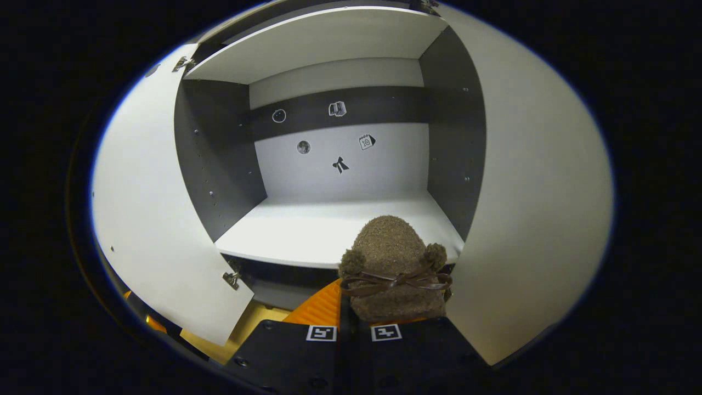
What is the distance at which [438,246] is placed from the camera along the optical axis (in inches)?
4.66

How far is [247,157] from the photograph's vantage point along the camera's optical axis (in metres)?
0.435

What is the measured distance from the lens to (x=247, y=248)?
283 mm

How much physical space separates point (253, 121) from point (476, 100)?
0.559m

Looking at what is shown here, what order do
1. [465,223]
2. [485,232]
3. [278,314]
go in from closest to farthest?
[485,232]
[465,223]
[278,314]

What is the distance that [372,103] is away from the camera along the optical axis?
15.27 inches

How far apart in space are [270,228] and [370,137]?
35.3cm

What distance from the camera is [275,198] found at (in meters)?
0.522

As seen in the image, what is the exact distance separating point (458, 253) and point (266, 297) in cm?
46.7

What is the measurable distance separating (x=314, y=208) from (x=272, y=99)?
38.8 cm

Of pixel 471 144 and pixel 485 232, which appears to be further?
pixel 471 144

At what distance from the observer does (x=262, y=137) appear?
0.454 meters

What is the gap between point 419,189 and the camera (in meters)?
0.488

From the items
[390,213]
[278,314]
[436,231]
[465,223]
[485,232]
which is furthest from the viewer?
[278,314]

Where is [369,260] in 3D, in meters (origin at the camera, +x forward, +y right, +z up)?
(0.125, 0.014, -0.051)

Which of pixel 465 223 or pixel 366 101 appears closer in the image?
pixel 465 223

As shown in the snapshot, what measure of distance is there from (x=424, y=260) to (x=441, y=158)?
0.306m

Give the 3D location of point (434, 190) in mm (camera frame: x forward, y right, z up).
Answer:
(408, 208, 33)

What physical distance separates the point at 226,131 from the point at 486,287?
2.008 feet

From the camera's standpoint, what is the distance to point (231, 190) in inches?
14.65

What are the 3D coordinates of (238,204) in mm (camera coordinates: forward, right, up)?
(397, -302, -10)

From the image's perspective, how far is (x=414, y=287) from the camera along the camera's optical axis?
0.092 meters

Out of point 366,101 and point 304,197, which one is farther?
point 304,197
